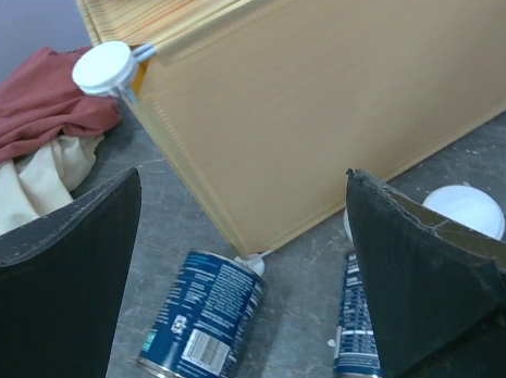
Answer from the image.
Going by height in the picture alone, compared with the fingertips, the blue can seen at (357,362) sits lower.
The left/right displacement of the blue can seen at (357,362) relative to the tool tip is 3.3 inches to the right.
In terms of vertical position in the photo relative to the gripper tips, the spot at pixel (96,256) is further down.
